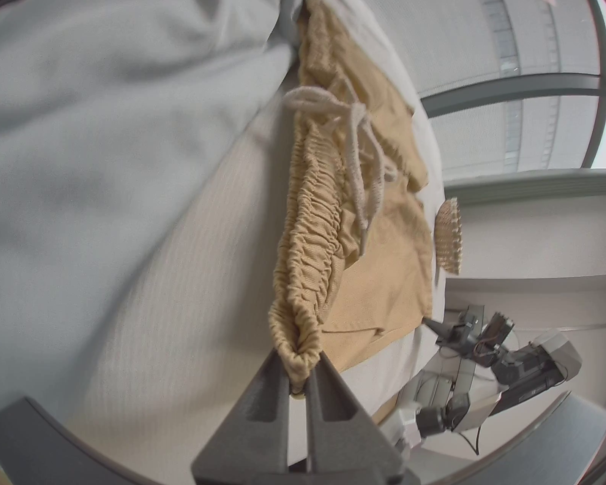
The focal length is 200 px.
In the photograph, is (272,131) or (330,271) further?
(272,131)

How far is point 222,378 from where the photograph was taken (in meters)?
0.086

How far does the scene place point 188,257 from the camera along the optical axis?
0.080 meters

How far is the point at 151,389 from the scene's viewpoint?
60mm

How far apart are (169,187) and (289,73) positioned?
0.149 metres

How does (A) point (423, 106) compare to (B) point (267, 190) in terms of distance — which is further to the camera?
(A) point (423, 106)

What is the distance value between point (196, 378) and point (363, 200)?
132 mm

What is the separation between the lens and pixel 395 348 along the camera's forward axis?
0.924 ft

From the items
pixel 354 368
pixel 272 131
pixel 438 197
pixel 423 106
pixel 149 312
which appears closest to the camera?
pixel 149 312

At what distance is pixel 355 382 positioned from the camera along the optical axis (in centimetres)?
19.0

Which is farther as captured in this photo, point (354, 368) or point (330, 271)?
point (354, 368)

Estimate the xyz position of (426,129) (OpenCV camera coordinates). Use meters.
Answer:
(0.594, -0.536, 0.774)

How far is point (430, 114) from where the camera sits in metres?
1.059

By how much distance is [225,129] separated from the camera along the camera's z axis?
76mm

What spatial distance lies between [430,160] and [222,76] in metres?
0.881

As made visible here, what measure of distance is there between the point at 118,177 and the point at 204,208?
49mm

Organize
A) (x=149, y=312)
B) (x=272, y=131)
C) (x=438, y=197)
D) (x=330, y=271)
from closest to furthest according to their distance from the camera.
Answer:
(x=149, y=312), (x=330, y=271), (x=272, y=131), (x=438, y=197)

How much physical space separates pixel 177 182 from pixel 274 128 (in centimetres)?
8.7

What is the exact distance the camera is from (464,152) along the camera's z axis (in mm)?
1232

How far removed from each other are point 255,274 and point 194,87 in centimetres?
9.4

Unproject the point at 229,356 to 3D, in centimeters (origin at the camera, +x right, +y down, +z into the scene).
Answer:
(-3.8, 6.0, 9.0)

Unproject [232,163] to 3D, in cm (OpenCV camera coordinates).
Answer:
(-3.8, -4.3, 9.8)

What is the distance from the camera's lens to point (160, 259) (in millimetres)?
71
